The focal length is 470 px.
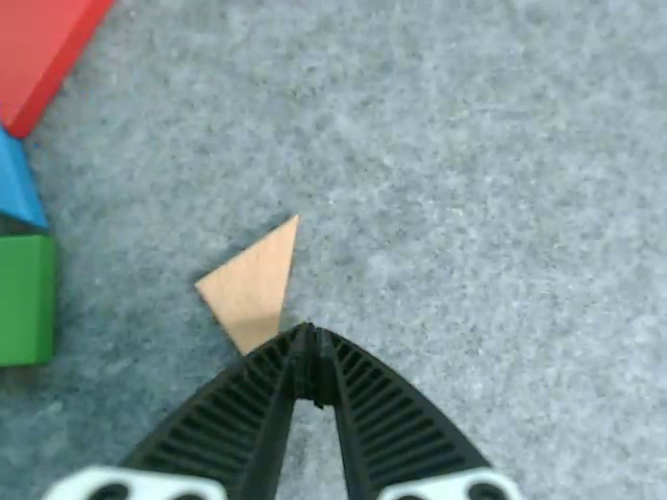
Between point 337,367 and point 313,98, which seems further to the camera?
point 313,98

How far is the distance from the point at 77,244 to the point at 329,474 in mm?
98

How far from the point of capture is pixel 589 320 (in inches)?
5.47

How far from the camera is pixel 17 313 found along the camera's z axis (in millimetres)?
125

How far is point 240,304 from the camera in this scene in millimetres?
128

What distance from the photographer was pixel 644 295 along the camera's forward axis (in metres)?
0.140

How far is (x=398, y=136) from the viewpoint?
0.146 metres

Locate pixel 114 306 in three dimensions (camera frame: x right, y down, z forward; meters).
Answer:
(-0.066, 0.016, 0.135)

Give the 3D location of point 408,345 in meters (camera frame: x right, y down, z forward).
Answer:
(0.018, 0.028, 0.137)

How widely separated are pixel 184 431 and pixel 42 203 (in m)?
0.094

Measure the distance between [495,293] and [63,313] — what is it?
0.125m

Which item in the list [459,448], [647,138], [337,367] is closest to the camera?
[459,448]

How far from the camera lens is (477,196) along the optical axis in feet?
0.471

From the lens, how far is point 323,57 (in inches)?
5.86

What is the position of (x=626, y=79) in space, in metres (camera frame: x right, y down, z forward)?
(0.090, -0.055, 0.150)

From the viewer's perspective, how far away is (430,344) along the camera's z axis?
0.137m

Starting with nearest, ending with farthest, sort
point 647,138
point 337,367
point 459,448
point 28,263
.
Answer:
1. point 459,448
2. point 337,367
3. point 28,263
4. point 647,138

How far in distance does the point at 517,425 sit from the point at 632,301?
5.0 centimetres

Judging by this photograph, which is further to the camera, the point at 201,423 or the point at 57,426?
the point at 57,426

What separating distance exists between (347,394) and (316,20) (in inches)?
4.60

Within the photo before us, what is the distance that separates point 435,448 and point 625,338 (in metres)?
0.087

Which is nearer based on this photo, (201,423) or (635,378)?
(201,423)

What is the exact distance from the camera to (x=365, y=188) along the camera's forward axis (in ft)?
0.470
